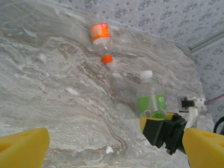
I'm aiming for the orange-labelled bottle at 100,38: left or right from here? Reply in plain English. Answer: Left for the orange-labelled bottle at 100,38.
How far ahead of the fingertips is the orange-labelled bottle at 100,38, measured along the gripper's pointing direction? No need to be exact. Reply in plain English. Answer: 34 cm.
